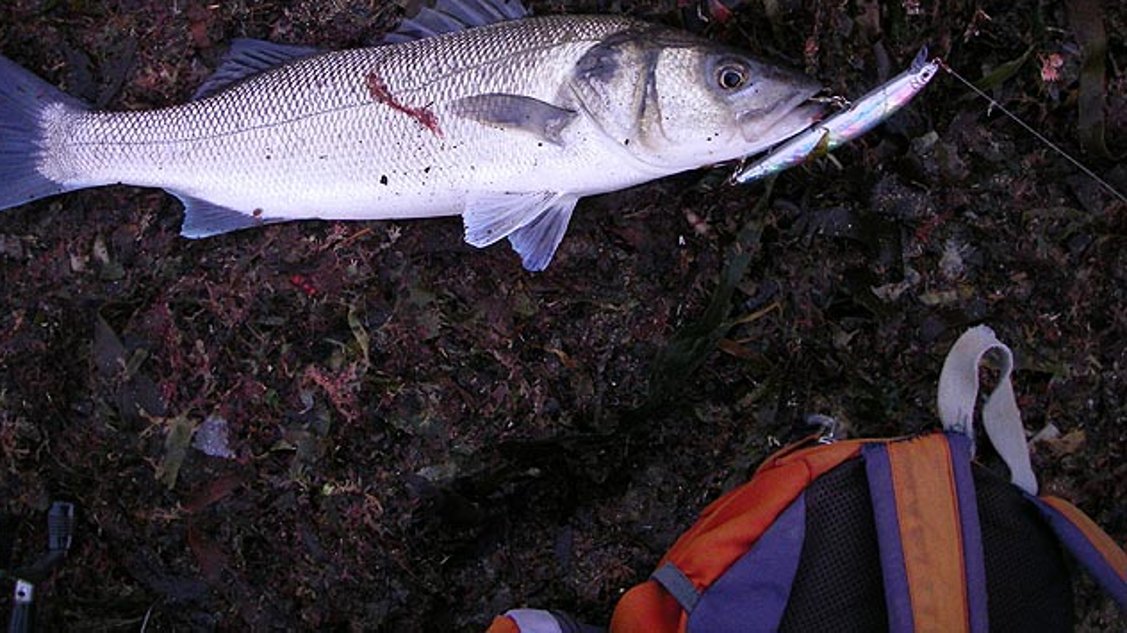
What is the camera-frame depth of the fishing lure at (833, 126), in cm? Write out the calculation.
Opposite edges: (748, 183), (937, 60)
Physical size parallel to the image plane ~ 13.9 cm
Size in pixels = sqrt((937 - 748)**2 + (183 - 60)**2) = 225 px
Focal length ~ 1370 px
Depth = focal length * physical size / size in pixels = 1370 * 13.9 / 225 = 84.6 cm
